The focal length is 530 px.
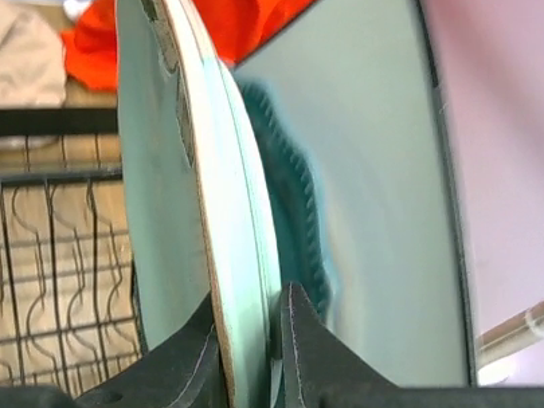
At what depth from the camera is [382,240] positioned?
0.533 feet

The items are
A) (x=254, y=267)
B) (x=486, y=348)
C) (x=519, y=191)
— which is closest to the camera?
(x=254, y=267)

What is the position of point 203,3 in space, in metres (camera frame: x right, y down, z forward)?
(-0.079, -0.231, 0.617)

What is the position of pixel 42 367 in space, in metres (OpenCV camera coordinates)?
(-0.202, 0.144, 0.460)

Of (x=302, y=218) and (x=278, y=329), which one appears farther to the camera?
(x=302, y=218)

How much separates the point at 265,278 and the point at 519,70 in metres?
0.572

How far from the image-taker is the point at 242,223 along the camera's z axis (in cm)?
11.3

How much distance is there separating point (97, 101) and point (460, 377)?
58.3 centimetres

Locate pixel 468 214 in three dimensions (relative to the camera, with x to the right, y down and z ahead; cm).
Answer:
(25.0, 1.3, 66.7)

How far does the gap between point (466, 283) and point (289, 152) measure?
0.072 meters

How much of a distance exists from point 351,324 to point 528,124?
50.8 centimetres

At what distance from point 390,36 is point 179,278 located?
13.4 centimetres

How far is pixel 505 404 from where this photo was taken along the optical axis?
0.032m

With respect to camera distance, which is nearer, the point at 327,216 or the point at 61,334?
the point at 327,216

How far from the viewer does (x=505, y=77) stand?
0.608 meters

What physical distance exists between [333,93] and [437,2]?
596 mm

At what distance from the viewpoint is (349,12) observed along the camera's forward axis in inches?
6.66

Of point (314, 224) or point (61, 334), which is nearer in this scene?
point (314, 224)

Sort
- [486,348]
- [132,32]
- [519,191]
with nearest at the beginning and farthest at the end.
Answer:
[132,32] < [486,348] < [519,191]

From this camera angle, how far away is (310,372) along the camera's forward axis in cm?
8.3

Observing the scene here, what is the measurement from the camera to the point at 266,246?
124 mm

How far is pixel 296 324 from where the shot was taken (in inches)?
4.25

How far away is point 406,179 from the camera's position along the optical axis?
15.4 centimetres
